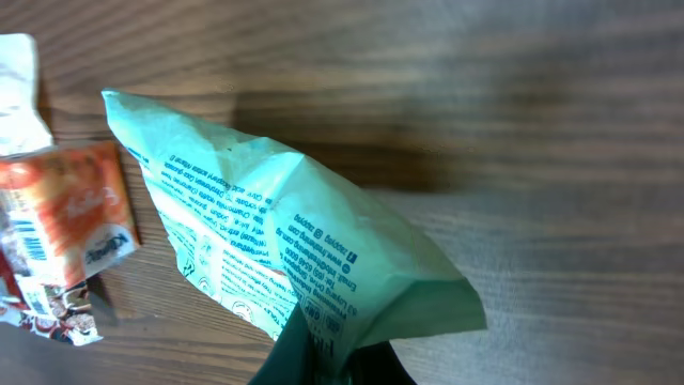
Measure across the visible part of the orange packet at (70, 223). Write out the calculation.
True size ≈ 7.5 cm
Opposite edges: (52, 148), (84, 278)
Apparent size = √((84 - 52)² + (278 - 148)²) = 134 px
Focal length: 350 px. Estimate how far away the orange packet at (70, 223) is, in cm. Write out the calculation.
Distance from the camera = focal length · true size / apparent size = 350 · 7.5 / 134 = 19.6 cm
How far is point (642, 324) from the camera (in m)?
0.129
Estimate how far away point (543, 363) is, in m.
0.149
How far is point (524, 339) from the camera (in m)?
0.149
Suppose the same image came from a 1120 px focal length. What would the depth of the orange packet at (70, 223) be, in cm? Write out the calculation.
Distance from the camera = focal length · true size / apparent size = 1120 · 7.5 / 134 = 62.7 cm
